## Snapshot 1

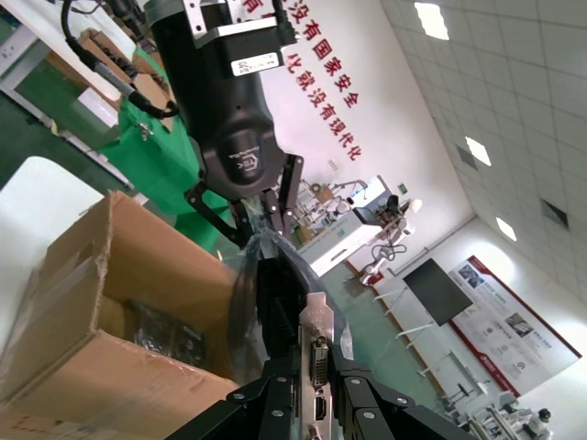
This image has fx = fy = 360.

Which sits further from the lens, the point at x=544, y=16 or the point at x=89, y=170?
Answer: point at x=544, y=16
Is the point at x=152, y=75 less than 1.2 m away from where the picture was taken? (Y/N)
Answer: N.
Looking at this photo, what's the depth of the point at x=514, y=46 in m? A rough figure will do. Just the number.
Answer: 4.4
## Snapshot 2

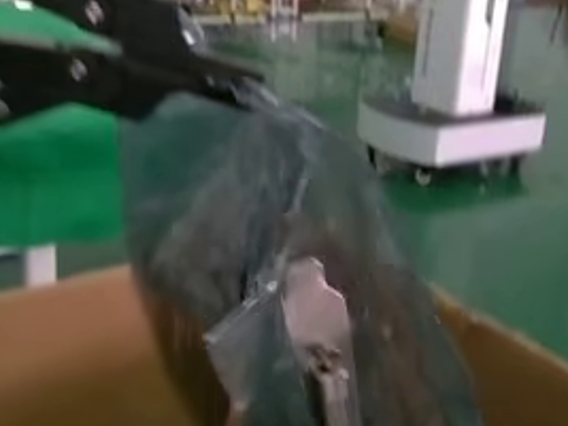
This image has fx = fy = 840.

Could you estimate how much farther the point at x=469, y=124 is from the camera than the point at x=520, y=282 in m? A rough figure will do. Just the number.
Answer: 0.6
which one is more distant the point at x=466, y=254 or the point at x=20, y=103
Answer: point at x=466, y=254
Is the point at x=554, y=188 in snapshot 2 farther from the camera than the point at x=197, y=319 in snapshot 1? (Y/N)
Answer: Y.
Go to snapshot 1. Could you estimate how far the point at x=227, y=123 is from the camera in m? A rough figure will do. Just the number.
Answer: 0.3
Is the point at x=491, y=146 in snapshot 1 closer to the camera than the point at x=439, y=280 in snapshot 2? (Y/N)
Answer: N.
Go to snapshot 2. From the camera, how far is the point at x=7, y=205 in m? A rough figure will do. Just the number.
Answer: 1.3
